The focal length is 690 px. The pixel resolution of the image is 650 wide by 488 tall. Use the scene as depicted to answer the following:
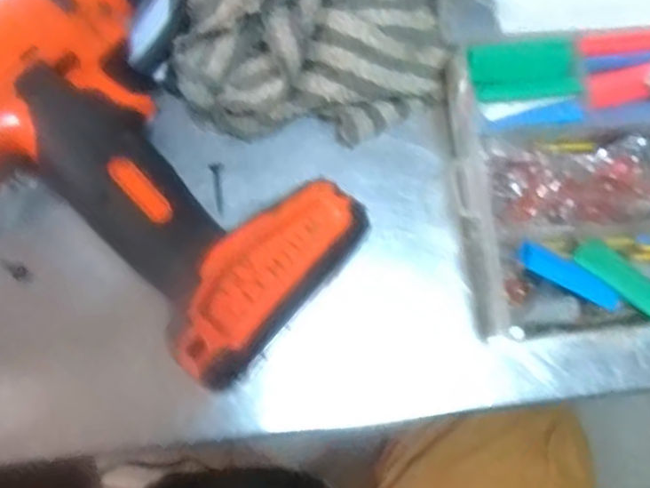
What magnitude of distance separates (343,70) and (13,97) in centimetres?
14.0

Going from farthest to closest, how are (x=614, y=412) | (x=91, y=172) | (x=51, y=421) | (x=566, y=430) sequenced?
1. (x=614, y=412)
2. (x=566, y=430)
3. (x=51, y=421)
4. (x=91, y=172)

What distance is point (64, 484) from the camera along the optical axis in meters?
0.473

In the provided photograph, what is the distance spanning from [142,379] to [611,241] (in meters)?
0.211

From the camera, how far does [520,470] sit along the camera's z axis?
1.676 ft

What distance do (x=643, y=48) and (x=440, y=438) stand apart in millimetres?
333

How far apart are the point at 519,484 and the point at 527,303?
0.259 metres

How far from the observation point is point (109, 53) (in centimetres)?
27.9

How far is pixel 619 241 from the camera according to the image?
31.3 centimetres

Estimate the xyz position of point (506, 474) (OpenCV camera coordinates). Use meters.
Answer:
(0.124, 0.160, 0.510)

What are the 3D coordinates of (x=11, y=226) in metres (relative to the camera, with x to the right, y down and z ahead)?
(-0.145, -0.008, 0.303)

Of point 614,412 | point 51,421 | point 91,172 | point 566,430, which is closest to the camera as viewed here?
point 91,172

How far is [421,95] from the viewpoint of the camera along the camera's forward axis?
0.321 meters

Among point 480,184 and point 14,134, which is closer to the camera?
point 14,134

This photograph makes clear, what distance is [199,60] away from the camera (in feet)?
1.014

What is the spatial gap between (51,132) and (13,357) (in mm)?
105

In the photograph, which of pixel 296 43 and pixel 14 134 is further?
pixel 296 43

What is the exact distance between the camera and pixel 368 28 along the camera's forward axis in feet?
0.989

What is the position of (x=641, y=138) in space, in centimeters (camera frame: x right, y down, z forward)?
(12.9, -4.4, 29.9)

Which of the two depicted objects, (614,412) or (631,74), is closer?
(631,74)

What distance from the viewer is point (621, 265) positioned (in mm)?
314

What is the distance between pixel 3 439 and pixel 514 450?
0.362 metres

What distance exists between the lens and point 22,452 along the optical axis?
0.940ft
